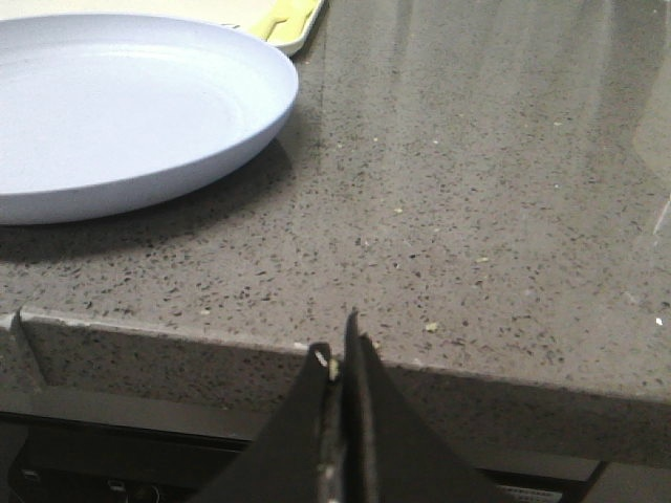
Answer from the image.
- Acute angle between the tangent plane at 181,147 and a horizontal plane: 4 degrees
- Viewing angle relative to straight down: 51 degrees
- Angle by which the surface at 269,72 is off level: 51 degrees
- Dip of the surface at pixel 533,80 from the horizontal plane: 0 degrees
